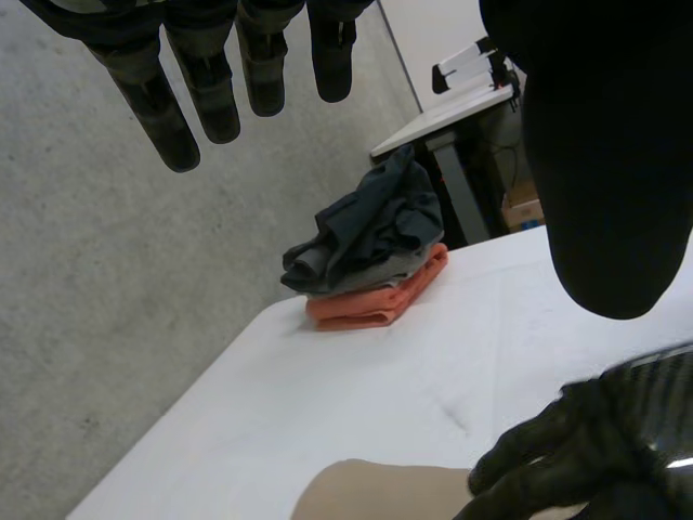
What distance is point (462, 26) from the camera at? 2.20 meters
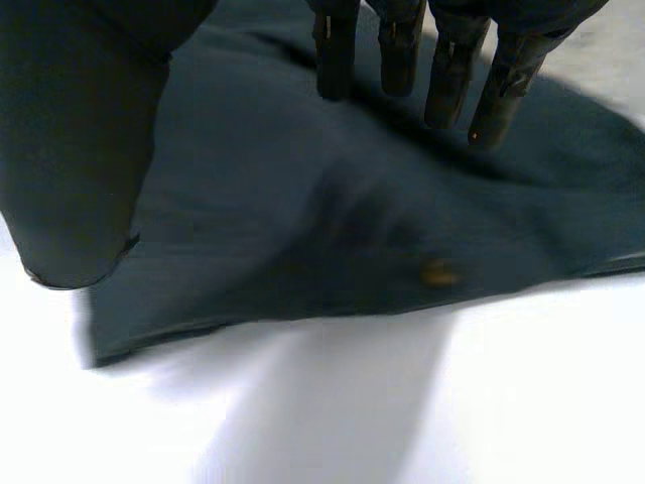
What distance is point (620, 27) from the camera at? 0.56 meters
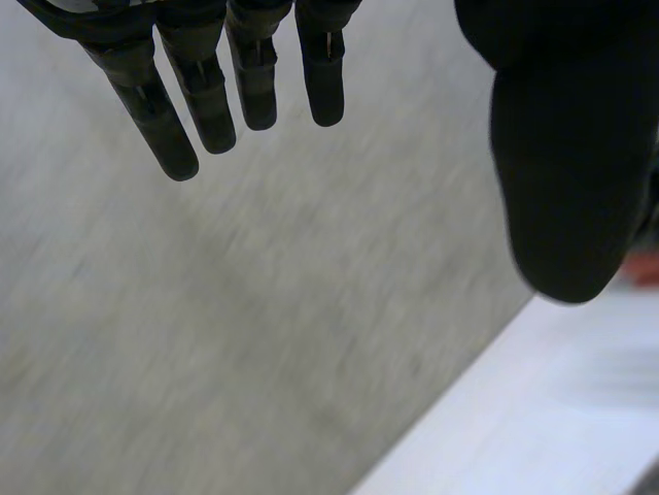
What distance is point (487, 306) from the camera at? 0.80 meters
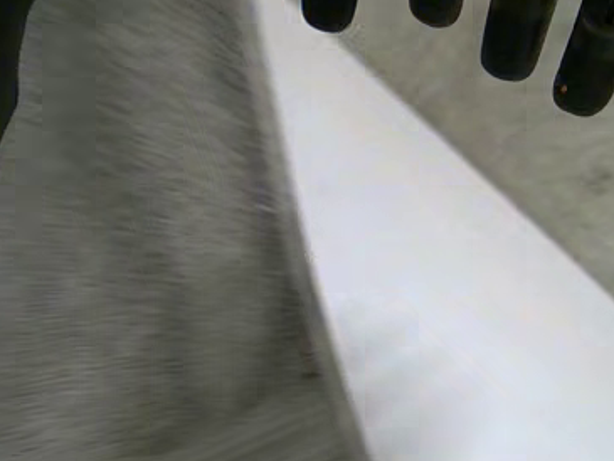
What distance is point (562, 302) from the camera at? 0.55 meters
